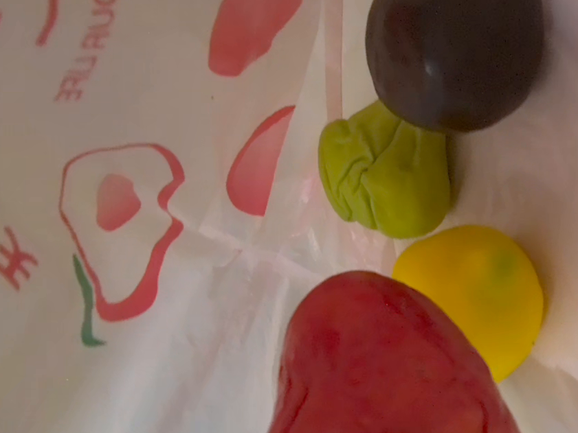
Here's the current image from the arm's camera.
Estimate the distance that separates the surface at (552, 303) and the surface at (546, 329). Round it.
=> 1 centimeter.
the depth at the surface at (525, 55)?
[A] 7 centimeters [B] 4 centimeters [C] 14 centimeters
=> C
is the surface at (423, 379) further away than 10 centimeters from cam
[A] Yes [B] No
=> B
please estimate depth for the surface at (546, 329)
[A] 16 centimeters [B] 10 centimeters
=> A
